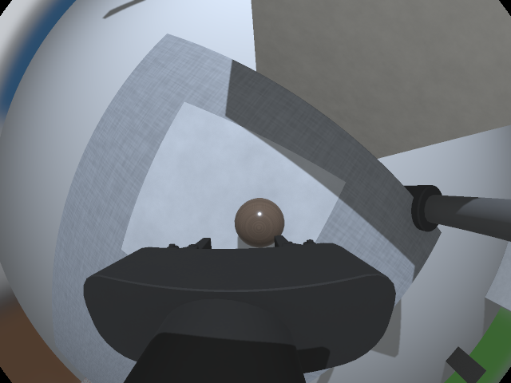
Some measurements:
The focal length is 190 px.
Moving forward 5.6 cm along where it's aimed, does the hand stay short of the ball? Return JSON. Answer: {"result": true}
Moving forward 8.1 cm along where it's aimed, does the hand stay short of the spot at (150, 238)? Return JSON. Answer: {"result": true}
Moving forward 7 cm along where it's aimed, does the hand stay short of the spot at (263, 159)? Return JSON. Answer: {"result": true}
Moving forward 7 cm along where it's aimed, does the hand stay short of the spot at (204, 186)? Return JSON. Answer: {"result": true}
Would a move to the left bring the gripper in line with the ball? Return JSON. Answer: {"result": false}
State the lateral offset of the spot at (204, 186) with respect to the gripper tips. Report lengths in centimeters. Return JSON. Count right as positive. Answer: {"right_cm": -6.7}
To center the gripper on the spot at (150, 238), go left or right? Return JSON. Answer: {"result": "left"}
